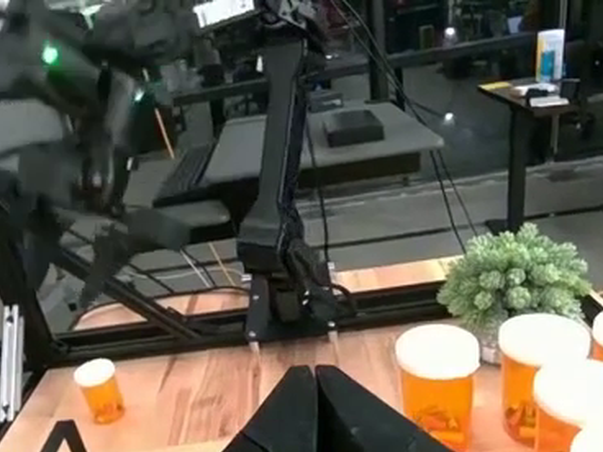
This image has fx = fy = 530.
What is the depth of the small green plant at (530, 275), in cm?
55.5
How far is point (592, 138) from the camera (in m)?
3.416
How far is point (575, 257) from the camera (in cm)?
57.1
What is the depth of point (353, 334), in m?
0.710
